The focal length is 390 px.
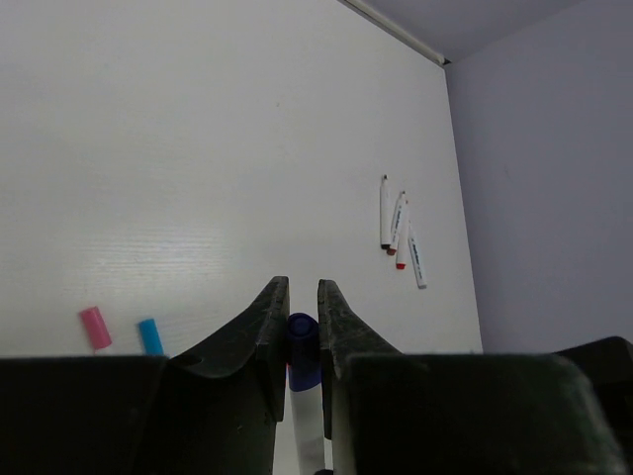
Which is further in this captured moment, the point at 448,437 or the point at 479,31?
the point at 479,31

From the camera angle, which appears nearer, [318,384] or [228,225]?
[318,384]

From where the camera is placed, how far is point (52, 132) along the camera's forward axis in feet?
0.92

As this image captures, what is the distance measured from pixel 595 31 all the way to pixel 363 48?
0.40 m

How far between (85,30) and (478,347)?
731 mm

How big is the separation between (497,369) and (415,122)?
2.254ft

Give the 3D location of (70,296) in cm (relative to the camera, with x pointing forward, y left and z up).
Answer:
(27.4, 17.8, -3.8)

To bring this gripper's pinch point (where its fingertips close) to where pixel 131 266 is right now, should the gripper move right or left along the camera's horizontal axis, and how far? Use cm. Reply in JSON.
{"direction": "left", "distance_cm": 14.4}

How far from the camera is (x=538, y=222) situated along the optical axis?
702 millimetres

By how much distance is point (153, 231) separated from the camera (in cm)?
32.2

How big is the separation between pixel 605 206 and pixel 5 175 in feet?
2.56

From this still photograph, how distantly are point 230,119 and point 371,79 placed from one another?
285 mm

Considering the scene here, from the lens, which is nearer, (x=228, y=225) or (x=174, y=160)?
(x=174, y=160)

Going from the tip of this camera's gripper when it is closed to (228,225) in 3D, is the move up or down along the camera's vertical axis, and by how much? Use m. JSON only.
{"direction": "up", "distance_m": 0.033}

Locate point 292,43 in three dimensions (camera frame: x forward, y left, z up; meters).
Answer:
(0.474, 0.033, 0.246)

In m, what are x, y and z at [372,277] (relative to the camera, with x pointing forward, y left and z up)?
(0.520, -0.071, -0.046)

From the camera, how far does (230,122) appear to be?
1.287 ft

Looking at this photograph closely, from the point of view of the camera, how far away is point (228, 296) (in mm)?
364

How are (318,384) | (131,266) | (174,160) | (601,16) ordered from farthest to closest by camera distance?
(601,16), (174,160), (131,266), (318,384)

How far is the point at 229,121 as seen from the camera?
1.287 ft

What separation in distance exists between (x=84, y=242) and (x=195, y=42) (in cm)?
22.3

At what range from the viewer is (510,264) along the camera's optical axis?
0.73 meters

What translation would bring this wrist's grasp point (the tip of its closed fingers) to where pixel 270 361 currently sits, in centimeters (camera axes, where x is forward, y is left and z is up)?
(-6.0, 0.5, -1.1)

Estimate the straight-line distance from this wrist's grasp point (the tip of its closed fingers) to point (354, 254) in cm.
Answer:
35.5

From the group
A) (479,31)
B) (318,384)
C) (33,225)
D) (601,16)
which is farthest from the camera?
(479,31)

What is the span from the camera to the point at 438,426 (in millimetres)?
30

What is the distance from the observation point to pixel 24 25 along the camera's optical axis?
27.7cm
